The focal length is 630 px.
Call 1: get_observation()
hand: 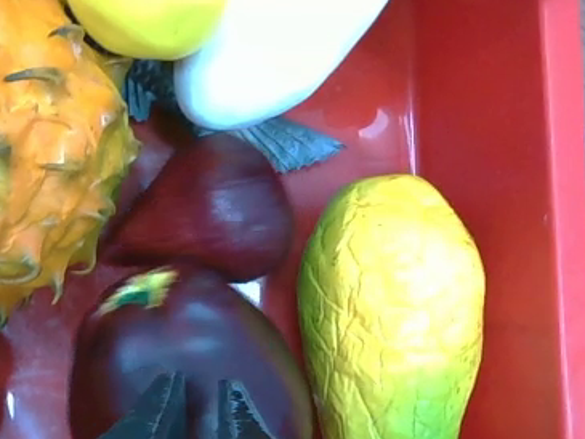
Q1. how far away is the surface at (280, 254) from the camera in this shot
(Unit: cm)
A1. 20.9

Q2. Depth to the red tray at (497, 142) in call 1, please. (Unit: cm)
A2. 22.0

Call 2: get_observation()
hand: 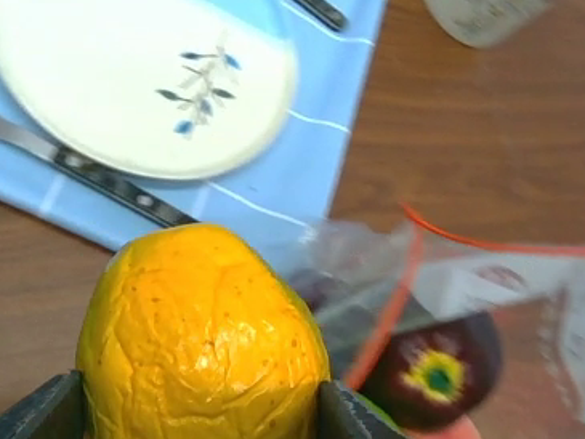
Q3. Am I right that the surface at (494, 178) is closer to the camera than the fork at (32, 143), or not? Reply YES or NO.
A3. NO.

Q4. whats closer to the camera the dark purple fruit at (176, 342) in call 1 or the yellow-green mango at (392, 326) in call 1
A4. dark purple fruit

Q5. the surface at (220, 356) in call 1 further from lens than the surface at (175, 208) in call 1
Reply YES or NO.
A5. NO.

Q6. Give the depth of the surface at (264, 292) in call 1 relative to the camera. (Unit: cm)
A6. 24.1

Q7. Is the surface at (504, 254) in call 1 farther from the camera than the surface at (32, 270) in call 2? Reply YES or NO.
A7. NO.

